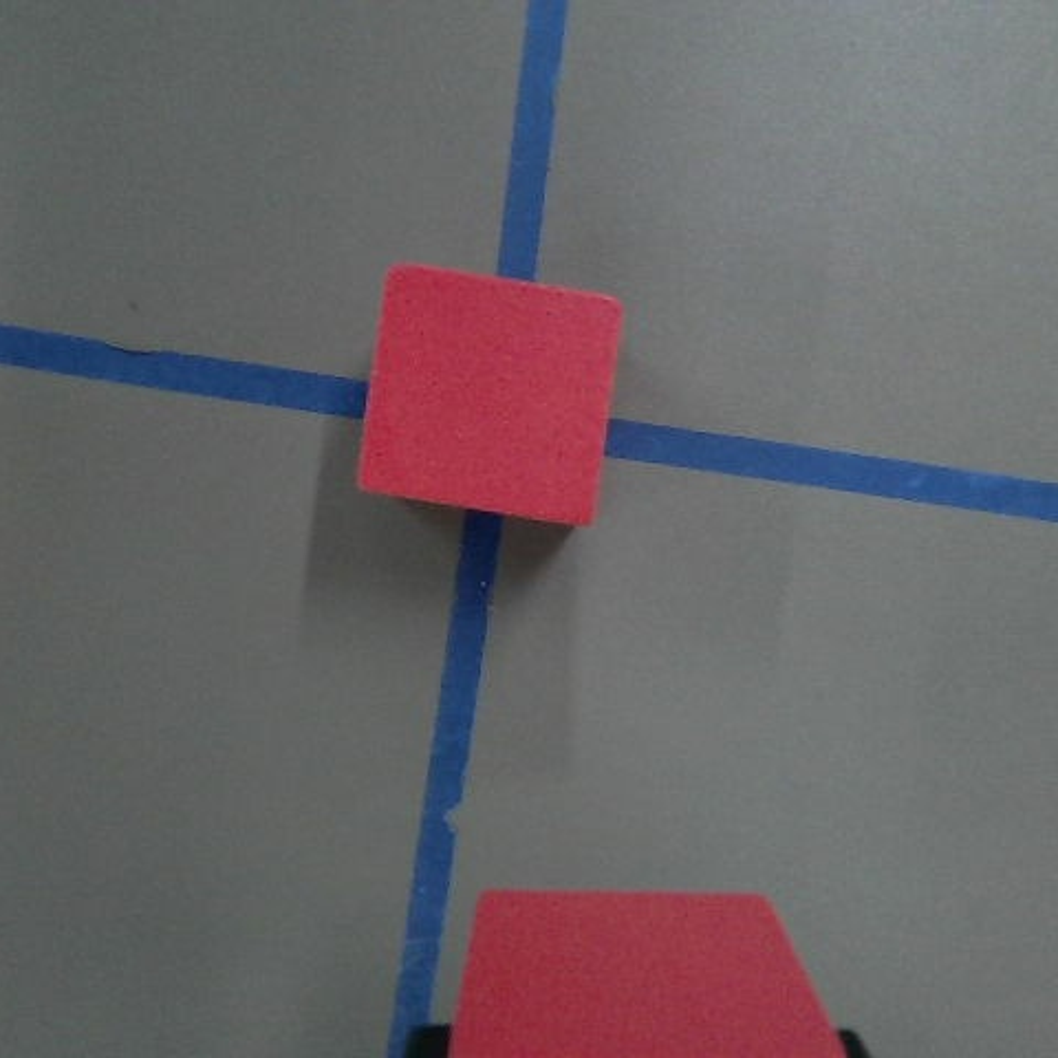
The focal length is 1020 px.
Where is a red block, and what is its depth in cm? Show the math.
Position in the image: (494, 369)
Endpoints: (371, 375), (606, 412)
Size in the image = sqrt((606 - 371)^2 + (412 - 375)^2) = 238 px
Physical size: about 4.9 cm
Depth = focal length * physical size / size in the image = 1020 * 4.9 / 238 = 21.0 cm
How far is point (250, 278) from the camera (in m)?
0.255
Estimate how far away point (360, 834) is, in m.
0.261
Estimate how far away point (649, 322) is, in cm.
25.5
